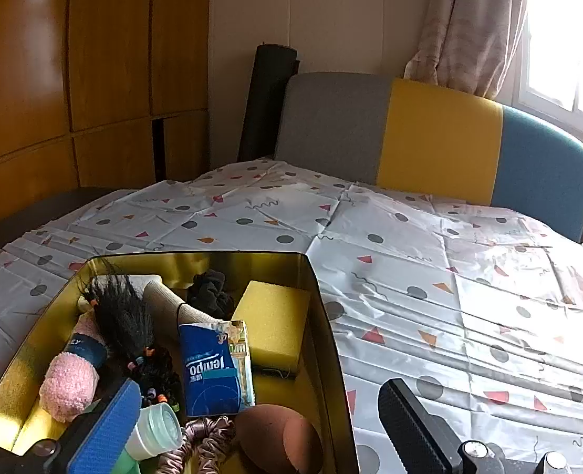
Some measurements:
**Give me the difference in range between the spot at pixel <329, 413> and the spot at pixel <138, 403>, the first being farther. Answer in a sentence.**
The depth gap between the spot at pixel <138, 403> and the farther spot at pixel <329, 413> is 13.6 centimeters.

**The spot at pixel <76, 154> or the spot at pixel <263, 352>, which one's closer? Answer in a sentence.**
Of the spot at pixel <263, 352> and the spot at pixel <76, 154>, the one in front from the camera's view is the spot at pixel <263, 352>.

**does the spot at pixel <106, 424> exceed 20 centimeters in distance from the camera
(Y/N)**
N

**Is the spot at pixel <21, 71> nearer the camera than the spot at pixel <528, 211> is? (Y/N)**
Y

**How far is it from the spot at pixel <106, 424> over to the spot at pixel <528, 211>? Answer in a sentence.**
The vector from the spot at pixel <106, 424> to the spot at pixel <528, 211> has a length of 111.4 centimeters.

